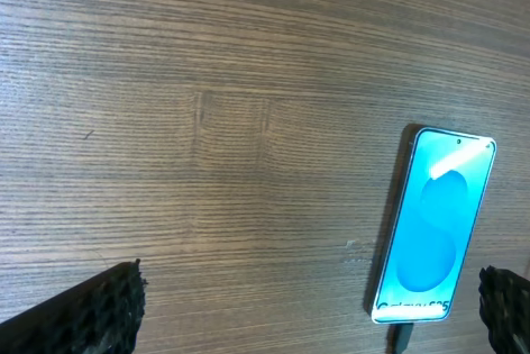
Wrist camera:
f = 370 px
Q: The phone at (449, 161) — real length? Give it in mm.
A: 145 mm, roughly.
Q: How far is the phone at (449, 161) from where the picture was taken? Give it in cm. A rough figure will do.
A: It's roughly 25 cm from the lens.
